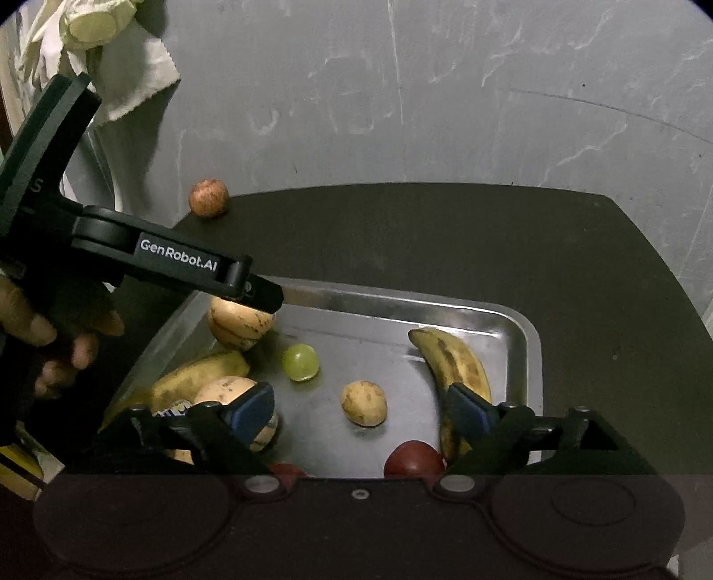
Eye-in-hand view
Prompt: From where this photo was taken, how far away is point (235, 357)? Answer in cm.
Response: 26

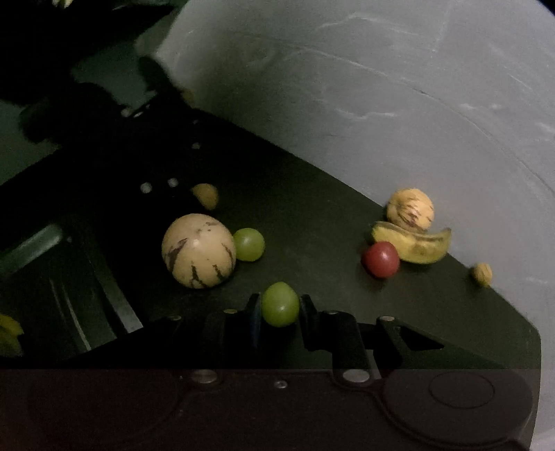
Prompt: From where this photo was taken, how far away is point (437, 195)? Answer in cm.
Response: 27

